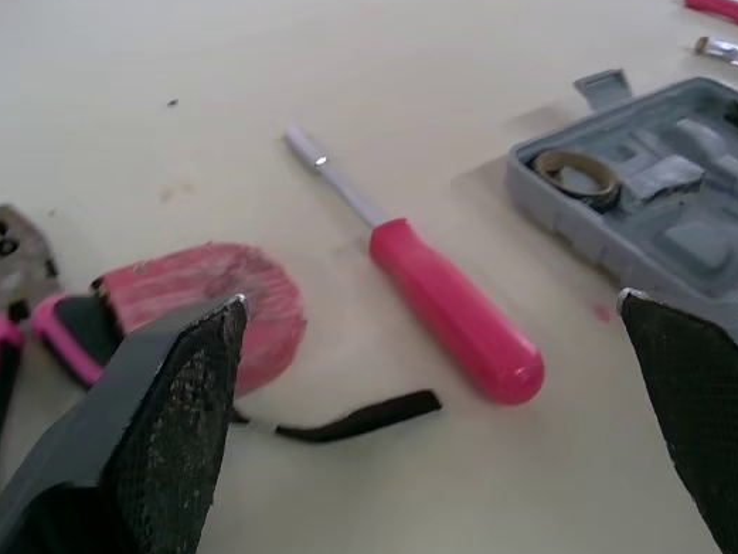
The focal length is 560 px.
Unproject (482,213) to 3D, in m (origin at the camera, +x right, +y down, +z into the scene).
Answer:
(0.050, -0.028, 0.245)

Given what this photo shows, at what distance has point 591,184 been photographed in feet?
0.832

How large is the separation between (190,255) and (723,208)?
241 mm

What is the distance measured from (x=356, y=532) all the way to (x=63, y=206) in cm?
17.1

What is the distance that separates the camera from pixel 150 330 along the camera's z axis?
0.080 metres

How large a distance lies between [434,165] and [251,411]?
0.498 feet

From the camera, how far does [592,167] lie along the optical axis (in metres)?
0.258

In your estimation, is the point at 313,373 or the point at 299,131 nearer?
the point at 313,373

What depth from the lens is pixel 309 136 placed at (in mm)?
277

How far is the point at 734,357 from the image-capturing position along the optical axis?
7.0 centimetres

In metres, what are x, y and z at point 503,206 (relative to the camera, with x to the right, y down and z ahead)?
(0.061, -0.032, 0.251)

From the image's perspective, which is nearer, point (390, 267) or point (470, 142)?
point (390, 267)

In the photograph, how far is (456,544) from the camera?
0.488ft

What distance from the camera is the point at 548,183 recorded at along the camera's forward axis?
245mm

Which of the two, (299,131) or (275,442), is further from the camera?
(299,131)

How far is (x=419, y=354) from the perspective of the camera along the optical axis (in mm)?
190

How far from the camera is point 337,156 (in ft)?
0.876

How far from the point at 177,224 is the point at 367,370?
0.332 feet

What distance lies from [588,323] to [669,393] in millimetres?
122

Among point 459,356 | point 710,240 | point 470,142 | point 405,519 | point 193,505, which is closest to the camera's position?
point 193,505

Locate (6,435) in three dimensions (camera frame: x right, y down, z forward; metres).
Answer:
(-0.098, 0.043, 0.154)

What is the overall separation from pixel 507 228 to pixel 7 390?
0.617ft

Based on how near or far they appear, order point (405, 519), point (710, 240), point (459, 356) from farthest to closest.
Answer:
point (710, 240) > point (459, 356) > point (405, 519)
